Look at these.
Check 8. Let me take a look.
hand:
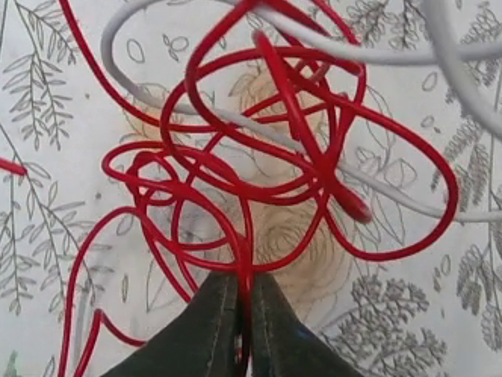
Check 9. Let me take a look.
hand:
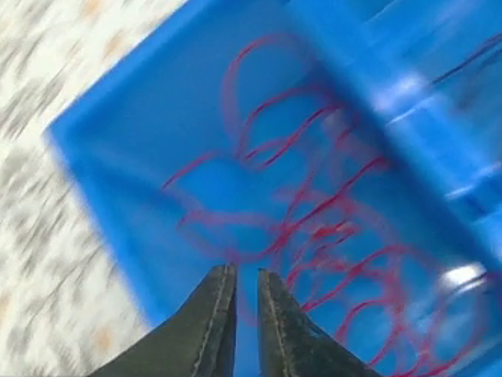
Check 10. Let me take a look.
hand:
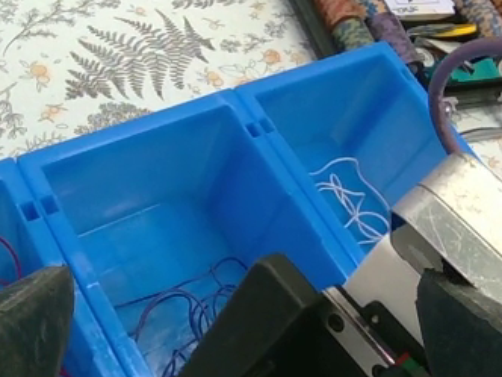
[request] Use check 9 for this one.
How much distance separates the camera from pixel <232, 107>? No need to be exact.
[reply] It's 374 mm away.
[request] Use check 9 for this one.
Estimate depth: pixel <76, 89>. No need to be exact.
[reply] The camera is 471 mm from pixel <76, 89>.
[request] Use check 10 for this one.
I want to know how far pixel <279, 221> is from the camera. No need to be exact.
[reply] It's about 400 mm away.
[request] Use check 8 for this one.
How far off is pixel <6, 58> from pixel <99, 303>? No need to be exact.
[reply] ~82 mm
